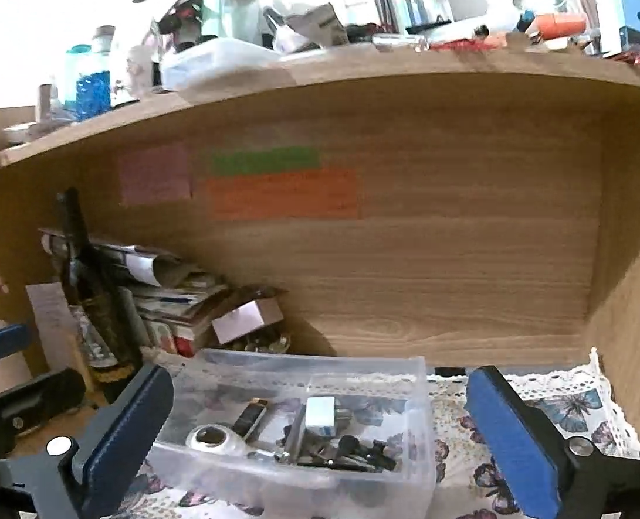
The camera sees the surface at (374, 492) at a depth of 9 in.
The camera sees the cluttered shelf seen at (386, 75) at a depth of 8 in.
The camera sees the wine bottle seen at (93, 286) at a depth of 14 in.
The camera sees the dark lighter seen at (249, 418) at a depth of 14 in.
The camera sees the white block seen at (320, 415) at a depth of 13 in.
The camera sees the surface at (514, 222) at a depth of 15 in.
